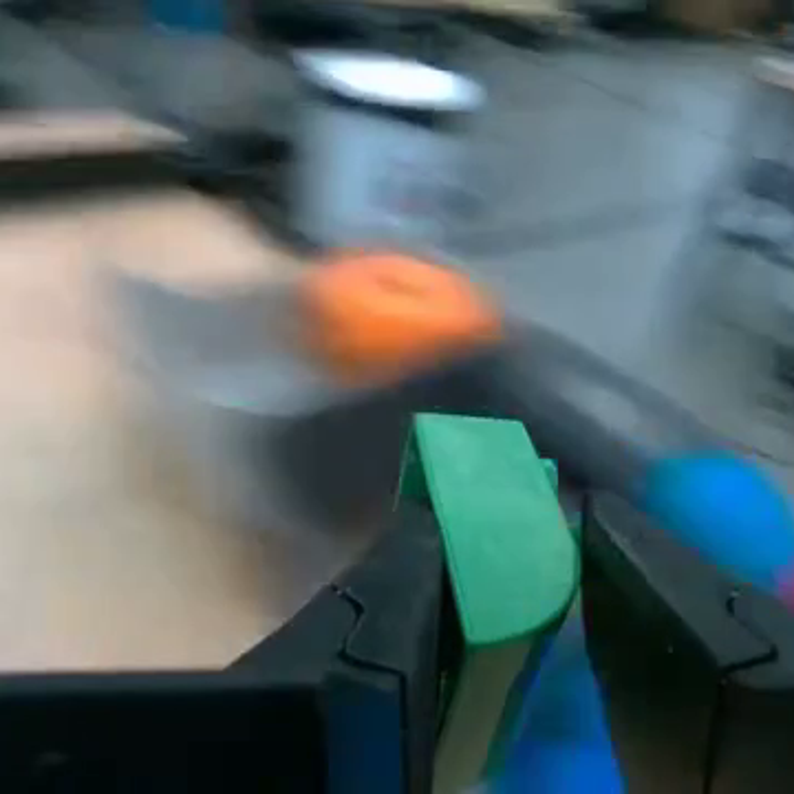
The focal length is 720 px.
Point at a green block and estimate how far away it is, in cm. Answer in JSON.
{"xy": [475, 473], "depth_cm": 10.7}
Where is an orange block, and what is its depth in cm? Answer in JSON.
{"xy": [398, 312], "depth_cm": 36.9}
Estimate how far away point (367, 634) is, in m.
0.064
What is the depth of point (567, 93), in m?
4.541
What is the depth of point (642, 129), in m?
4.259
